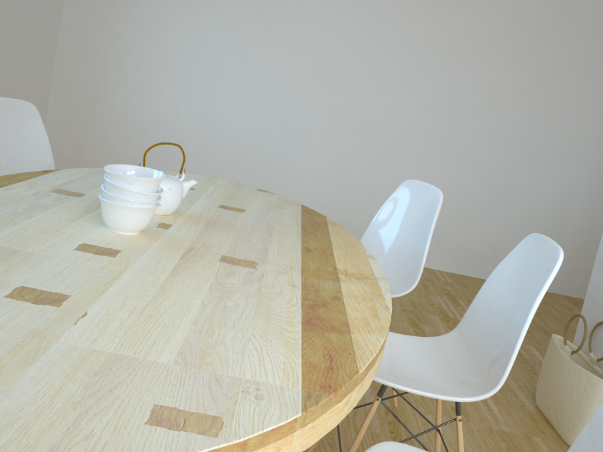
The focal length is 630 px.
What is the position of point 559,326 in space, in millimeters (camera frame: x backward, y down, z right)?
(-4304, 667, 1723)

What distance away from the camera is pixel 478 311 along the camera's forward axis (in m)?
1.99

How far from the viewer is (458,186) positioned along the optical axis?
5.06 m

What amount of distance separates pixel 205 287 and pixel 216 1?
12.9 feet

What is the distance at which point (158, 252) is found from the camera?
58.6 inches

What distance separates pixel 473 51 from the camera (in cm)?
485

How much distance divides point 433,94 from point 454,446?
10.3 ft

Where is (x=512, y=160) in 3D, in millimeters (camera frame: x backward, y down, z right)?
(-5018, -521, 1676)

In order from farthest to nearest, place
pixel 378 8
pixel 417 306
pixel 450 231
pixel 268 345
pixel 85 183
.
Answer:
pixel 450 231 > pixel 378 8 > pixel 417 306 > pixel 85 183 > pixel 268 345

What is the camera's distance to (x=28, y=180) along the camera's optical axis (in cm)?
195

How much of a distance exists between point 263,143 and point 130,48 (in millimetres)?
1273

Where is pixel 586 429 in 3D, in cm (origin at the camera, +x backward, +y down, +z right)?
(-125, 39, 54)

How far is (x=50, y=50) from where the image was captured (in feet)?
15.5

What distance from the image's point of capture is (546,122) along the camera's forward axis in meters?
4.96

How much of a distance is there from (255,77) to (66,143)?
1599 millimetres

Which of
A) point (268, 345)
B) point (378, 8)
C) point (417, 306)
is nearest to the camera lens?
point (268, 345)

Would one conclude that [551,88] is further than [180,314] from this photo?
Yes

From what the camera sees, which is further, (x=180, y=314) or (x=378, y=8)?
(x=378, y=8)

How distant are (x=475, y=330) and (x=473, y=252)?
3.32 meters

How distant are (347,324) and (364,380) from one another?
0.60ft

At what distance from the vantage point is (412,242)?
2.62 meters

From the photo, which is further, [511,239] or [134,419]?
[511,239]

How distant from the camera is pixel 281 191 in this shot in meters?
5.07
